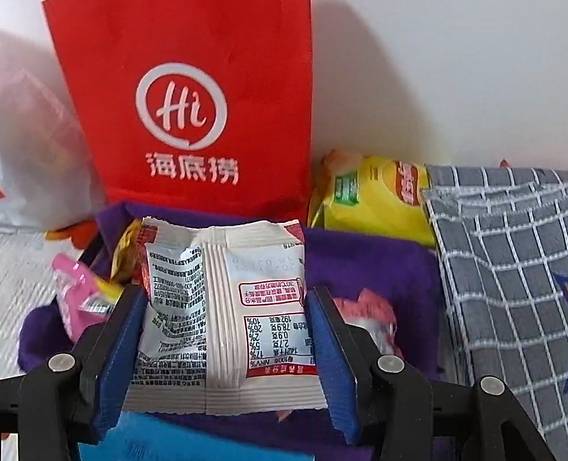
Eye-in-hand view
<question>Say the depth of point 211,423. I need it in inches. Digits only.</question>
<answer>9</answer>
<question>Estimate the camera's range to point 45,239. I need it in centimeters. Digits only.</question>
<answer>38</answer>
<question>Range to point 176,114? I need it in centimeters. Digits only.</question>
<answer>29</answer>
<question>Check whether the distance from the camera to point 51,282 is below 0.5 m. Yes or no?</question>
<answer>yes</answer>
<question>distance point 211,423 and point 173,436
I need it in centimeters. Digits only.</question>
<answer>4</answer>
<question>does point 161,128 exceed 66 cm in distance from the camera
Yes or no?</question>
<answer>no</answer>
